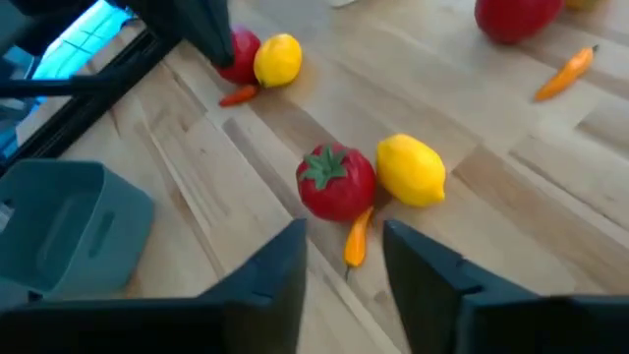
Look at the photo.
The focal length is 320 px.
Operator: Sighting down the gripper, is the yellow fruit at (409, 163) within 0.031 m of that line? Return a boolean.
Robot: false
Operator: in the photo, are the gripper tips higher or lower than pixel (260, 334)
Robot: higher
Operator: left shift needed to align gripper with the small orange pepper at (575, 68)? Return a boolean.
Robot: false
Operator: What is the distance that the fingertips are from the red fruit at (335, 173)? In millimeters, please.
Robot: 139 mm
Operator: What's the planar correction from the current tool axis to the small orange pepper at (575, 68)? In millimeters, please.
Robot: right by 200 mm / up by 49 mm
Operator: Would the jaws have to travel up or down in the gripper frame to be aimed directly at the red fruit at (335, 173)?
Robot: down
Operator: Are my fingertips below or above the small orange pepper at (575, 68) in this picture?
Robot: below
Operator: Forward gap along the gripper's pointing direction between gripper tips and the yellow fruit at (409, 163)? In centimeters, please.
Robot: 14.0 cm
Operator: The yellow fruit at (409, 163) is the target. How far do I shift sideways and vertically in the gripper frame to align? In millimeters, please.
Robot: right by 58 mm / down by 21 mm
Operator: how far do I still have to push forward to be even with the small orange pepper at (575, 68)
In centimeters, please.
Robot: 18.1 cm
